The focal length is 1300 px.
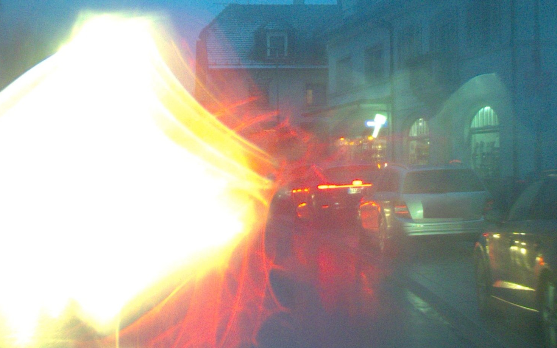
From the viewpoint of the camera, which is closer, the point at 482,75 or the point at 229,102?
the point at 482,75

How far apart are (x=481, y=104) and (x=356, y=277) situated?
1396 centimetres

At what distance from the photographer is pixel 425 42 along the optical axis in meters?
47.7

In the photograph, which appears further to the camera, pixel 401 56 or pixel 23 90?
pixel 23 90

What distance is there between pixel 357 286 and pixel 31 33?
38.7 metres

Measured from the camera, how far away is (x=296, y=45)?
232 ft

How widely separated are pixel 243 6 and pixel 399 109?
25.2m

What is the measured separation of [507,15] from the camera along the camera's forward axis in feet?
127

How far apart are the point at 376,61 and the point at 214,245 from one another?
16.3m

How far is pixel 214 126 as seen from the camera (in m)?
69.6

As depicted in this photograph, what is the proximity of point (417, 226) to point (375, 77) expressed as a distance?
110 ft

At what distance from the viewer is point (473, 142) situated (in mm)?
41848

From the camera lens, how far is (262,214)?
3982 centimetres

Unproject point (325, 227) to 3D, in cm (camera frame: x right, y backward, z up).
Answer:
(104, -2887, -119)

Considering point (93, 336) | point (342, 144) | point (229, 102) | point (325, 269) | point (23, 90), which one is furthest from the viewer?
point (229, 102)

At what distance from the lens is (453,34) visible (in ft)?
145

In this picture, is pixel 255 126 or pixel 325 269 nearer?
pixel 325 269

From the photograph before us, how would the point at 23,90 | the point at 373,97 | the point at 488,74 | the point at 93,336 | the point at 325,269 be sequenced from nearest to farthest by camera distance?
1. the point at 93,336
2. the point at 325,269
3. the point at 488,74
4. the point at 373,97
5. the point at 23,90

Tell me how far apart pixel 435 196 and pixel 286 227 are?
18.4m

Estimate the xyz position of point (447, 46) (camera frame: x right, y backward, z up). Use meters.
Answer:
(5.74, -44.23, 4.30)

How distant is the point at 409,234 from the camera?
19867mm

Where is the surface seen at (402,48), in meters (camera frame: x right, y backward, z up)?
(4.73, -49.66, 4.77)

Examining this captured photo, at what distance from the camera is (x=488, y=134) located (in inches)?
1648
